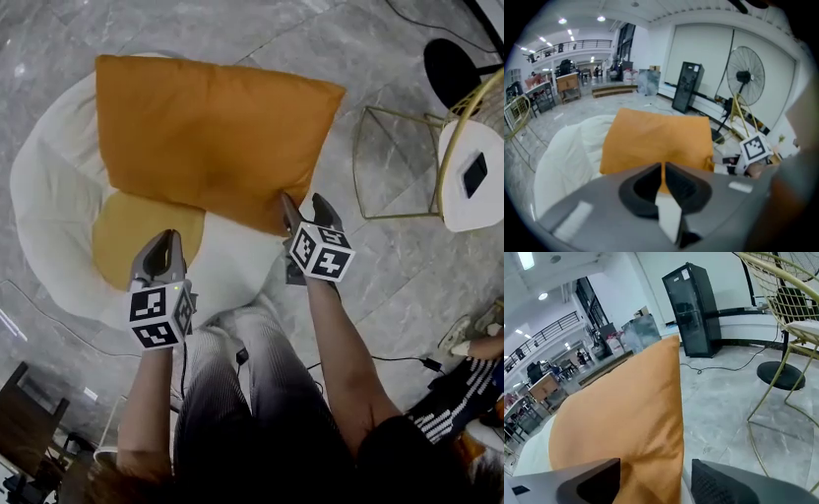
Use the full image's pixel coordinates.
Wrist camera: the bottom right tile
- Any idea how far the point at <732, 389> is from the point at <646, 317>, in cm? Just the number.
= 211
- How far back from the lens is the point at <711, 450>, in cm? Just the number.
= 43
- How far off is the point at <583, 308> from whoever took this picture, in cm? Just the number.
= 594
